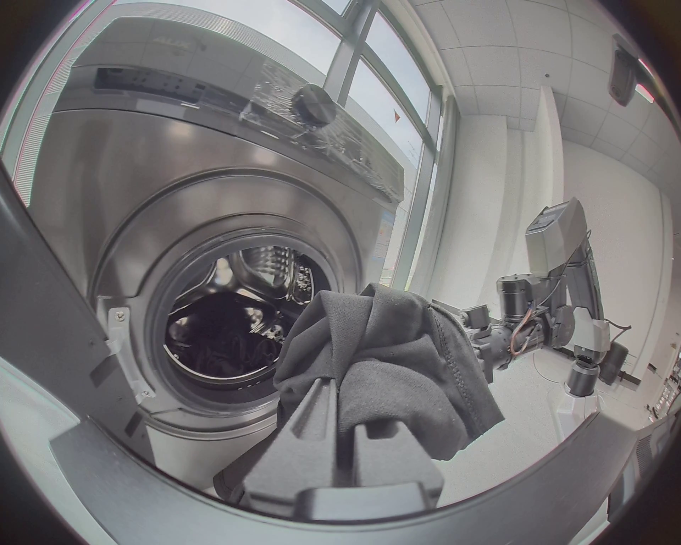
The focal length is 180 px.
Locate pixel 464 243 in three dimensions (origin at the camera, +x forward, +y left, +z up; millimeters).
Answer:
(1971, -1527, 350)

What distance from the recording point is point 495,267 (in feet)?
5.87

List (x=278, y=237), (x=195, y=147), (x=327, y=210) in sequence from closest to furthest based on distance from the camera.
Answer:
(x=195, y=147), (x=278, y=237), (x=327, y=210)

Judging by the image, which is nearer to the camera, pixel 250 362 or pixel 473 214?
pixel 250 362

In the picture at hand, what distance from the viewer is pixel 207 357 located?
0.36m

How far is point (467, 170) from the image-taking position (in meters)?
1.87

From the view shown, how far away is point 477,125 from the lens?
1704 millimetres

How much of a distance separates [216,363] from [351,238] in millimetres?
408

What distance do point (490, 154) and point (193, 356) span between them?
3.14m

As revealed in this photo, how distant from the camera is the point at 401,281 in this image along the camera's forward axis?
6.793ft

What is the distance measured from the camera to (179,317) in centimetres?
38.5

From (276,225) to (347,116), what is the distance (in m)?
0.21

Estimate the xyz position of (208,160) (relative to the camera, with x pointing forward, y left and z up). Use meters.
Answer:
(0.139, 0.128, 0.109)

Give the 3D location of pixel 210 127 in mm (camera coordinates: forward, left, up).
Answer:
(125, 124, 139)

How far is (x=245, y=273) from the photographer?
19.32 inches

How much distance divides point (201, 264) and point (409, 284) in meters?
2.17

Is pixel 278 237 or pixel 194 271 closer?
pixel 194 271

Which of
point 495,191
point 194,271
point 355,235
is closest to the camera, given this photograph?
point 194,271

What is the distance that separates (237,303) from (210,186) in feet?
1.43

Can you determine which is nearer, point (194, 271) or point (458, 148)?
point (194, 271)

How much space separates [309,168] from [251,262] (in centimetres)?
36.8

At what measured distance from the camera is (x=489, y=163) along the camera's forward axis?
169.8 centimetres

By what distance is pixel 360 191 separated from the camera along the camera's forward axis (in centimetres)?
30.7
